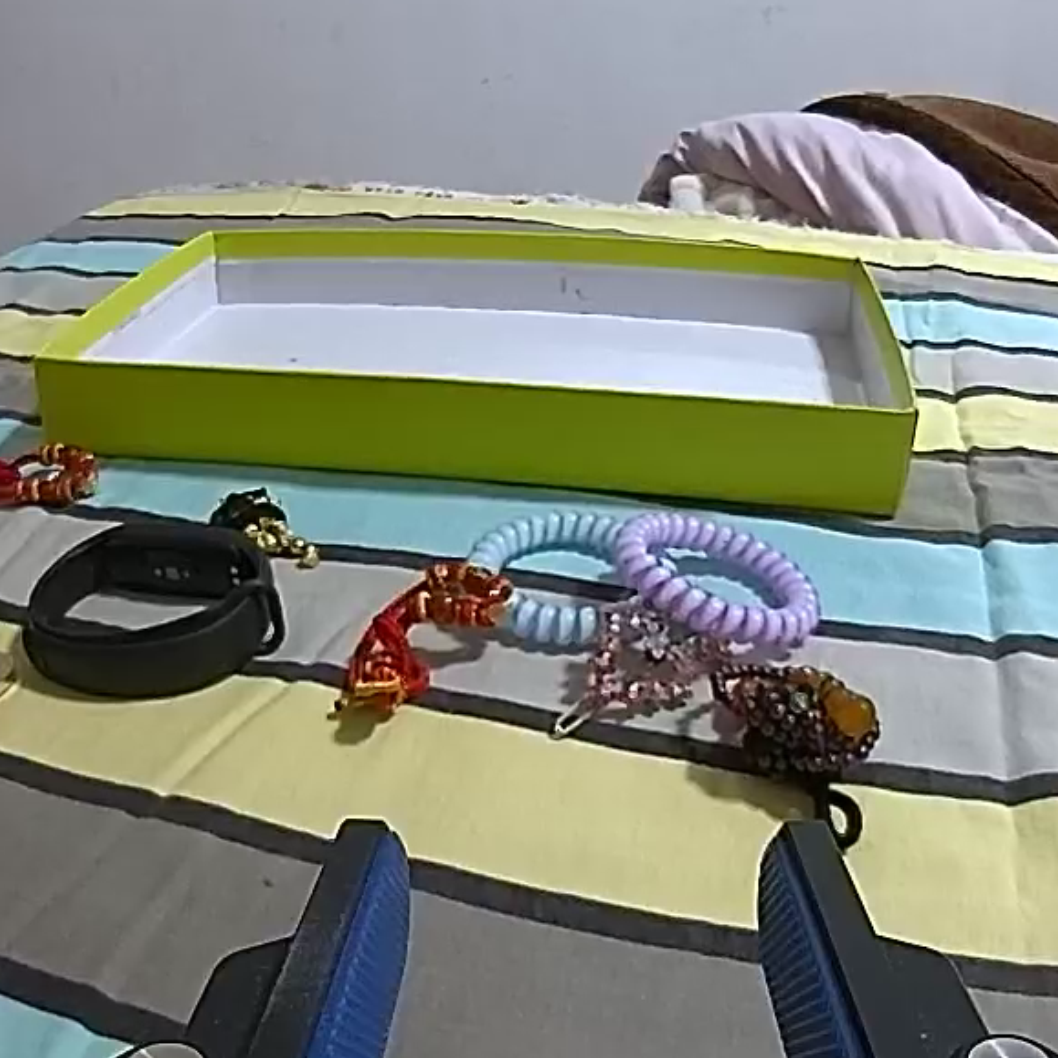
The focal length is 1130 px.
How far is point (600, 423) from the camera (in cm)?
31.7
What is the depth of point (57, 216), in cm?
130.9
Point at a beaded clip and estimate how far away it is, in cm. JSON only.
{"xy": [795, 719], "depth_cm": 22.7}
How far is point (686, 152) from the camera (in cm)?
87.8
